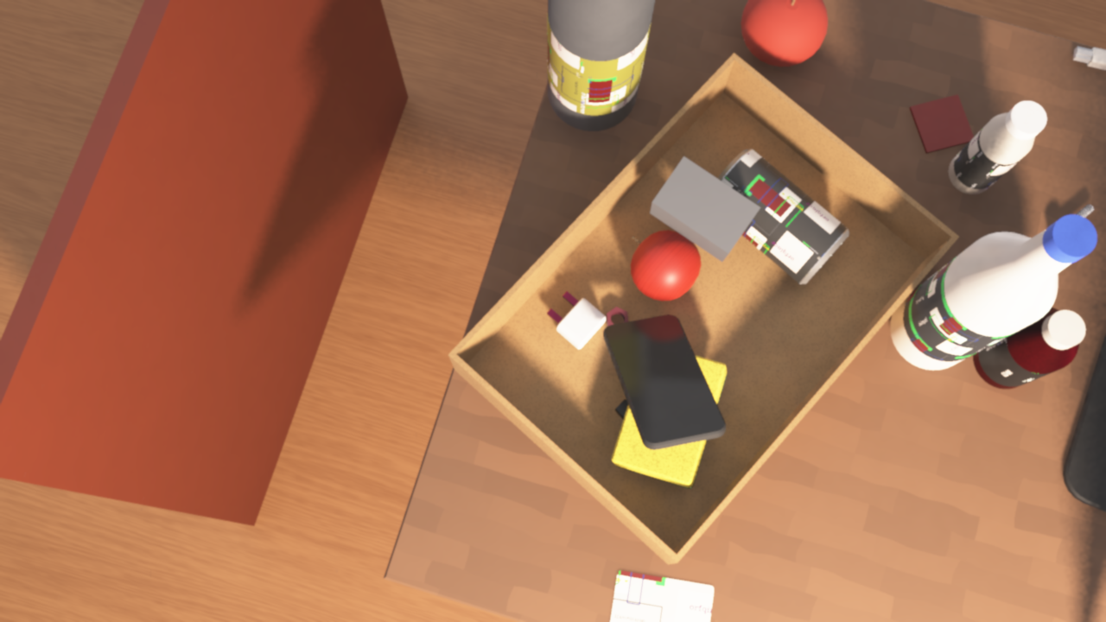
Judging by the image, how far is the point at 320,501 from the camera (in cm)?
171.8

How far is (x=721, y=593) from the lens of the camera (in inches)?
40.25

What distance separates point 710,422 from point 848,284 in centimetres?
23.2

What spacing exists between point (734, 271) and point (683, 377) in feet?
0.488

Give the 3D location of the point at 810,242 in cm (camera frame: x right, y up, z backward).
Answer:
(22.8, 6.1, -102.6)

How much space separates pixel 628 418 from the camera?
3.323ft

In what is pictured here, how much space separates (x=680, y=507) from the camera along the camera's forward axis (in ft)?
3.400

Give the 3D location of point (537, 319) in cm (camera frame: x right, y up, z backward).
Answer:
(-1.5, -0.8, -107.5)

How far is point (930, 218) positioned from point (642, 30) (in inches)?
12.15

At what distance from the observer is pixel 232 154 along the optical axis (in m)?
1.194

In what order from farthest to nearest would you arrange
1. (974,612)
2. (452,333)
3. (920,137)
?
(452,333), (920,137), (974,612)

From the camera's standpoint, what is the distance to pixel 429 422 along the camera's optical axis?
68.72 inches

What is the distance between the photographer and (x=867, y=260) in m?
1.090

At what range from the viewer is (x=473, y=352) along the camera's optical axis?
1053 mm

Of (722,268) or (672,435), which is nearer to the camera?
(672,435)

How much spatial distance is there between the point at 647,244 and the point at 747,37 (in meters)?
0.233

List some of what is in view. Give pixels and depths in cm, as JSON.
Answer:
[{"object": "tile", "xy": [942, 123], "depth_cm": 112.0}, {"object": "plug", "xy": [1091, 57], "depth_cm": 113.0}]

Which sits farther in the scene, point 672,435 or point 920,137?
point 920,137
